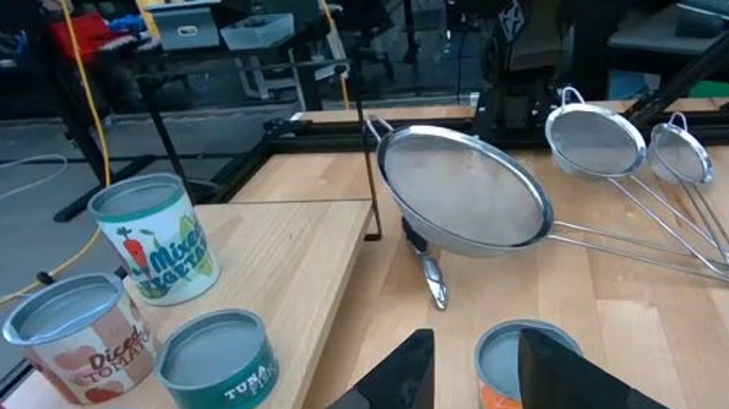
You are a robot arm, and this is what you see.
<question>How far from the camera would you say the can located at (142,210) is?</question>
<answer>Approx. 0.323 meters</answer>
